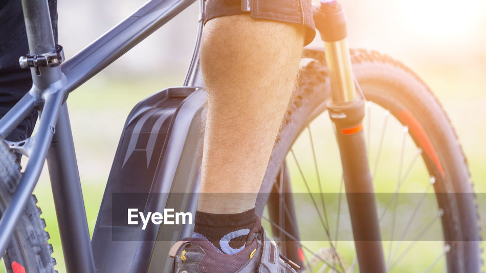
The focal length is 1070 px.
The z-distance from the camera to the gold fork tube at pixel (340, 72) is 6.9 feet.
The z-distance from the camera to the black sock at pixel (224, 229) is 5.9 feet.
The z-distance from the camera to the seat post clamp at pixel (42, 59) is 5.8 feet.
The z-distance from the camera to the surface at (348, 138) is 7.2 feet.
